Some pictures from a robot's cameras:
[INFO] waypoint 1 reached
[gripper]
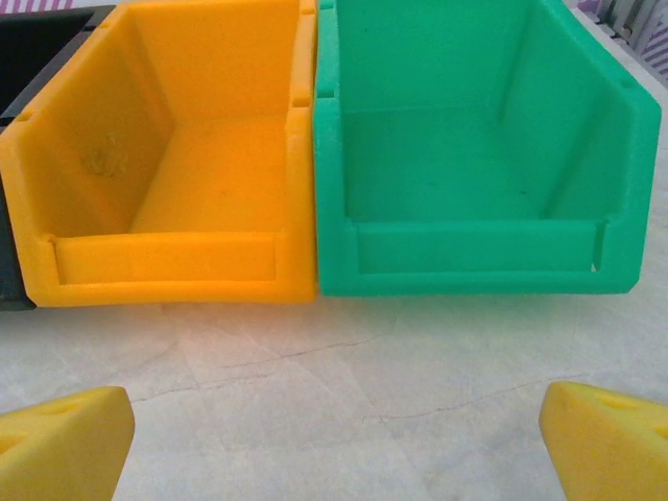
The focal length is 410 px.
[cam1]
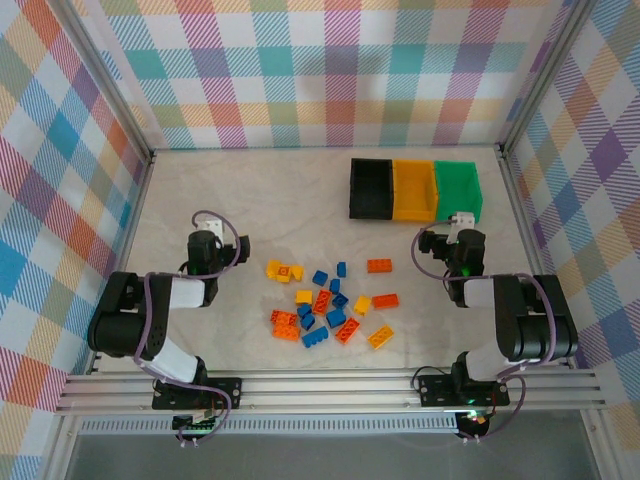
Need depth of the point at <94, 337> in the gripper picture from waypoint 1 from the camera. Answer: 0.191 meters
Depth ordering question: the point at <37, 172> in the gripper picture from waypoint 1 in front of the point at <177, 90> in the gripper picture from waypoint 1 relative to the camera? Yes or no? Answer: Yes
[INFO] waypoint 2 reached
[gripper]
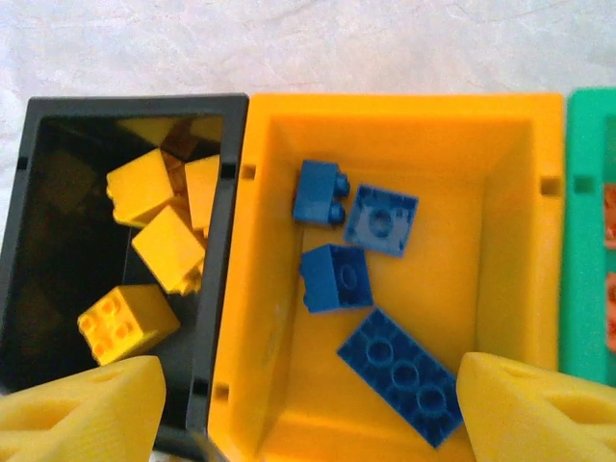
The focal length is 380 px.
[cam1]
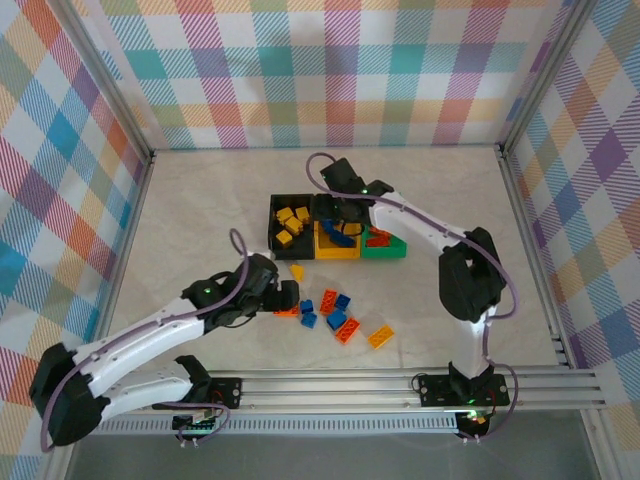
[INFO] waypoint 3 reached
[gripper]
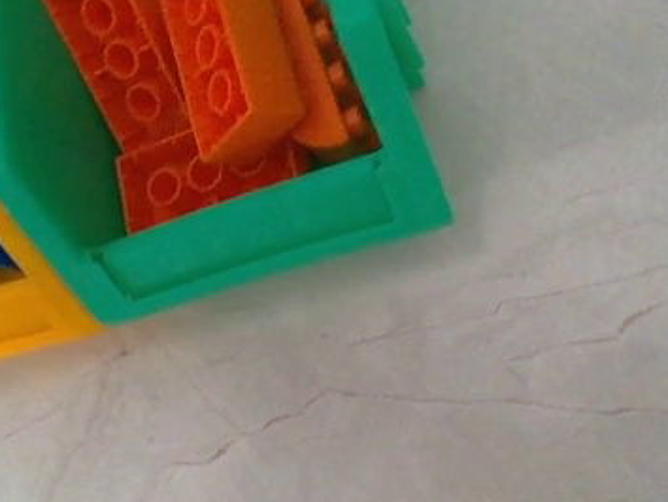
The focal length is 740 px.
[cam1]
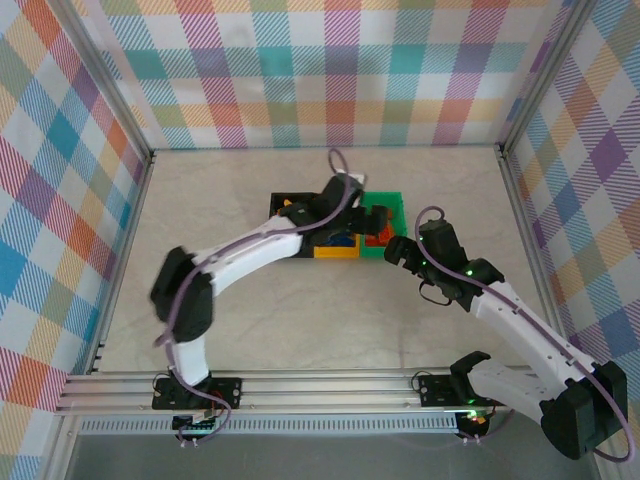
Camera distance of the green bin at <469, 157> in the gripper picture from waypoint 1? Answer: 0.249 meters
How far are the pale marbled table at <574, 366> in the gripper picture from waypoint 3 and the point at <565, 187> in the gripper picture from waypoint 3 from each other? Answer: 0.053 meters
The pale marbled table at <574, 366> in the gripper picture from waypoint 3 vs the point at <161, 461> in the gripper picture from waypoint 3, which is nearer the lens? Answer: The pale marbled table at <574, 366> in the gripper picture from waypoint 3
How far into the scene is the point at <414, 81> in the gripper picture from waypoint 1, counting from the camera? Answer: 0.273 meters
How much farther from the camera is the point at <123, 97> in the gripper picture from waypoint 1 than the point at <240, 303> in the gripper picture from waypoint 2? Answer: 0.076 meters
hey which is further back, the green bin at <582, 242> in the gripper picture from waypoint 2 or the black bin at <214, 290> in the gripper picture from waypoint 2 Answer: The black bin
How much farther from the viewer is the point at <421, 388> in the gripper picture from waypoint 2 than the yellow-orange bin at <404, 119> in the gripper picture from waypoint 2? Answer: 0.035 meters
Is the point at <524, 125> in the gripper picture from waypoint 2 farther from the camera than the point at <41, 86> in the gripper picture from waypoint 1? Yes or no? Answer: No
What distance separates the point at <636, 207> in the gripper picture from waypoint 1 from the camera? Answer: 0.147 meters
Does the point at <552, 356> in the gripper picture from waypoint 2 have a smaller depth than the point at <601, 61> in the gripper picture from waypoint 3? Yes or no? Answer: Yes
